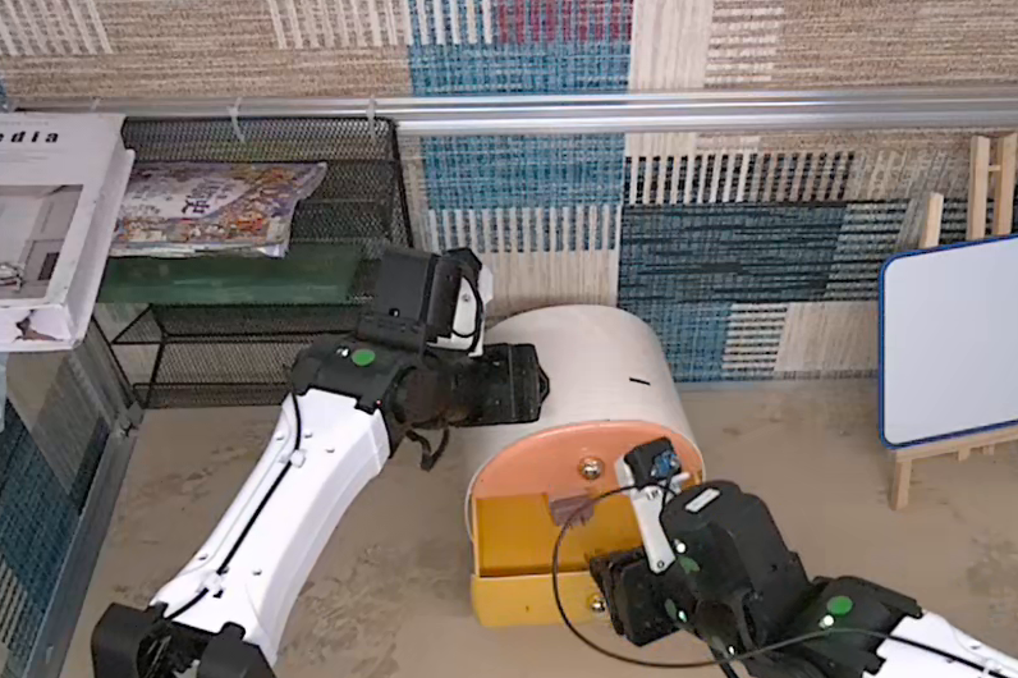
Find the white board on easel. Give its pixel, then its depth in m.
(996, 335), 1.017 m
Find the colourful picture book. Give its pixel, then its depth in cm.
(220, 209), 85.6 cm
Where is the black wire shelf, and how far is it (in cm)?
(184, 330), 117.9 cm
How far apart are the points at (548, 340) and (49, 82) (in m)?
0.543
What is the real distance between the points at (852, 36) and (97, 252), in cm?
71.6
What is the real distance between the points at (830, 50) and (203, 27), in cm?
59.2
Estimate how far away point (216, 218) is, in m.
0.845
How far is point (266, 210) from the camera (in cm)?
85.2
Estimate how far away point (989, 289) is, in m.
1.013
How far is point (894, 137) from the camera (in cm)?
101.6
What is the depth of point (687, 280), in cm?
115.8
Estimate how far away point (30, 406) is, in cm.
107.7
